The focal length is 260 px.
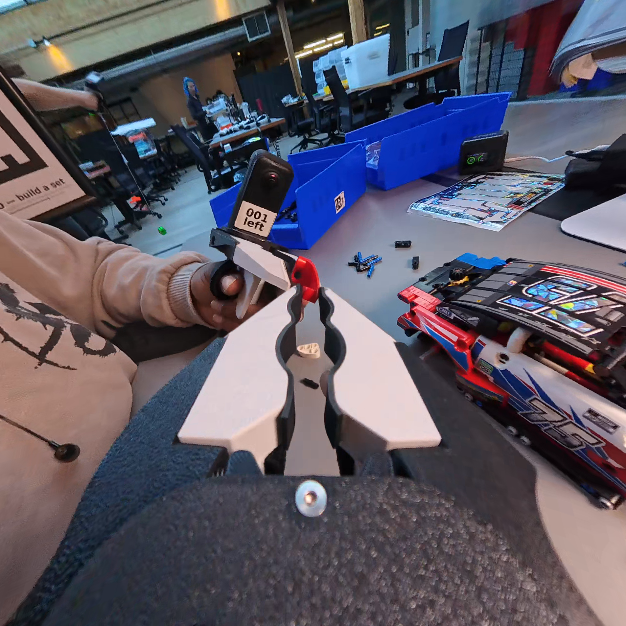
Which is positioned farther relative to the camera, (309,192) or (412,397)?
(309,192)

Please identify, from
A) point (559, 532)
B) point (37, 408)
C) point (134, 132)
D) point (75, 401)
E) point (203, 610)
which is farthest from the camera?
point (134, 132)

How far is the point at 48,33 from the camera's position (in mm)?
4488

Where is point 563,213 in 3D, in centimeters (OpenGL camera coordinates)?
(33.1, 13.1, -34.9)

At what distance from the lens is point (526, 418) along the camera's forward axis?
6.80 inches

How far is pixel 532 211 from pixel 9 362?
606mm

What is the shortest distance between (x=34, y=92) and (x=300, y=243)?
1.903 m

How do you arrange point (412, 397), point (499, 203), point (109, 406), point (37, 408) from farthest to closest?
1. point (499, 203)
2. point (109, 406)
3. point (37, 408)
4. point (412, 397)

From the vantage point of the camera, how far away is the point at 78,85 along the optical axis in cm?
496.1

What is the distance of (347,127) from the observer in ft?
10.393

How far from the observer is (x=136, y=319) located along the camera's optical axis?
1.234 feet

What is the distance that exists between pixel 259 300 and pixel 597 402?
0.796 feet

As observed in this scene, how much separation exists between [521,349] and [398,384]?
0.144 m

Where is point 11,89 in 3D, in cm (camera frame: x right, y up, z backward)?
(-56.0, 41.6, -49.2)

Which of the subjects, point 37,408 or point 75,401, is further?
point 75,401

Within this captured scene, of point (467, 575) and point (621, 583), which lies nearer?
point (467, 575)

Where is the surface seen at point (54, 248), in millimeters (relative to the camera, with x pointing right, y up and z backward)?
(-326, 82, -334)

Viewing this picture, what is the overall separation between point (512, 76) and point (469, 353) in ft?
19.048

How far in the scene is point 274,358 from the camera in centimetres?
8.7

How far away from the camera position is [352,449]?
0.074 m

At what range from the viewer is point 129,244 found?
3.471m

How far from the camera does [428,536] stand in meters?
0.045

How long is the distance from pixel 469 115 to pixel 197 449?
2.344 ft
